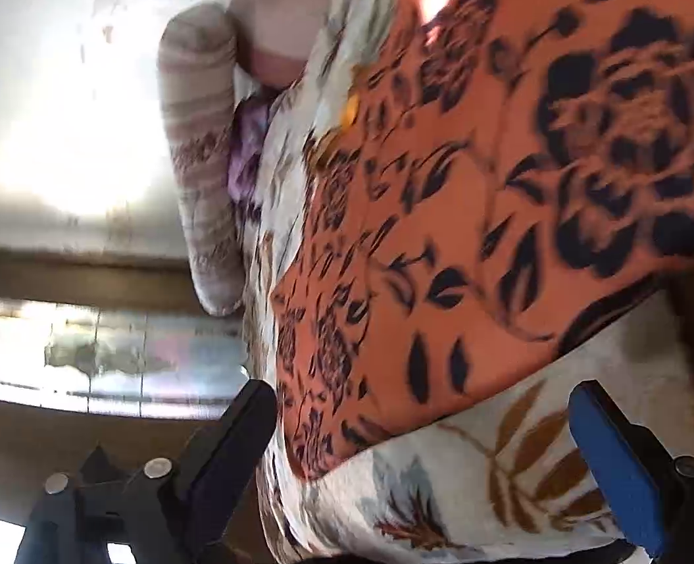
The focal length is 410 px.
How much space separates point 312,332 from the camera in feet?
1.12

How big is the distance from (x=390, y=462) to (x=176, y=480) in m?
0.21

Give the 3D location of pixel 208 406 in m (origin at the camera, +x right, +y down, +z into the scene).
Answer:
(-0.458, 0.396, 1.212)

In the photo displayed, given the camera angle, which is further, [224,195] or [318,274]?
[224,195]

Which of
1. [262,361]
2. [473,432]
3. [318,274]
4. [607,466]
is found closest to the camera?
[607,466]

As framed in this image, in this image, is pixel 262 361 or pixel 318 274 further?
pixel 262 361

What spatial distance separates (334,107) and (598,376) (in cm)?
42.6

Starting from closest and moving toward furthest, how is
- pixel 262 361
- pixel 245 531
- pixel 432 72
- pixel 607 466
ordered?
1. pixel 607 466
2. pixel 432 72
3. pixel 262 361
4. pixel 245 531

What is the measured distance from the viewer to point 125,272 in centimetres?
135.0

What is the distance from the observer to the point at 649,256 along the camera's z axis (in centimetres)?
8.7

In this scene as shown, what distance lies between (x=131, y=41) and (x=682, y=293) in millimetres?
1188

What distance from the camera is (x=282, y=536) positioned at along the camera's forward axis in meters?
0.64

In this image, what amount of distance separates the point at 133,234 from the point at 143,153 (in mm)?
396

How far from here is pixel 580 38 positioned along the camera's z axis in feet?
0.35

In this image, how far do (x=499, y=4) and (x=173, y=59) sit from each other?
0.60 metres

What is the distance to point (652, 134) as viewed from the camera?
8.3 centimetres

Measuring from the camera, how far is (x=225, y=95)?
2.199ft

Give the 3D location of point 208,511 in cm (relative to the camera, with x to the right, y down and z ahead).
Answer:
(-3.2, 4.8, 7.3)

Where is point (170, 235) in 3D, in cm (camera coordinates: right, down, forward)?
(-69.4, -17.2, 146.0)

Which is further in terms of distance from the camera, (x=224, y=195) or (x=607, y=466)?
(x=224, y=195)

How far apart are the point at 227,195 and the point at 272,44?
1.093 feet

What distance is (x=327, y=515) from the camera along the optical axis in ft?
1.32

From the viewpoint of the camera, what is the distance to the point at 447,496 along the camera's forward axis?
199mm
